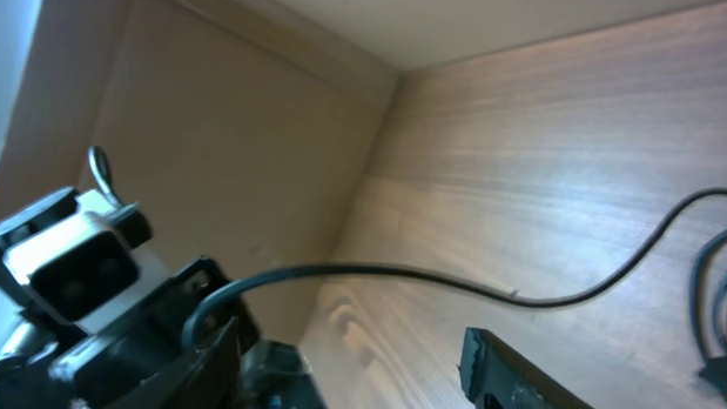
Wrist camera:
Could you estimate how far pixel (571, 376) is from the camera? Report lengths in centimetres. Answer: 41.7cm
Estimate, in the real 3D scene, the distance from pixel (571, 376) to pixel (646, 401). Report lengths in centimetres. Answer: 7.1cm
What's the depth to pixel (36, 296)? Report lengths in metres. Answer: 0.174m
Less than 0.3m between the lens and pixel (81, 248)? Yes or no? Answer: Yes
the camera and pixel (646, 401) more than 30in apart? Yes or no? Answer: No
